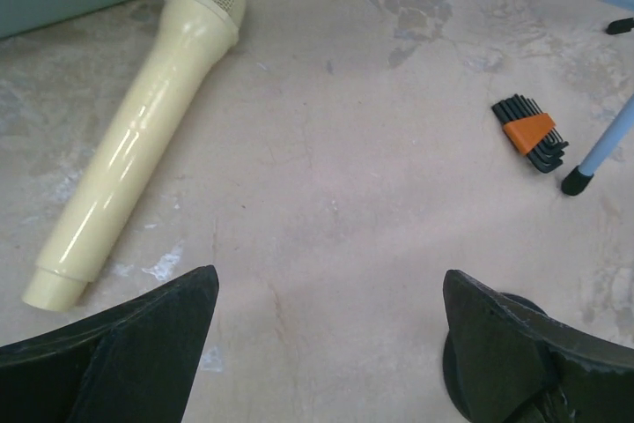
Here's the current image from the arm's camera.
* **fingertips to the rack leg at column 631, row 106 (millimeters):** 281
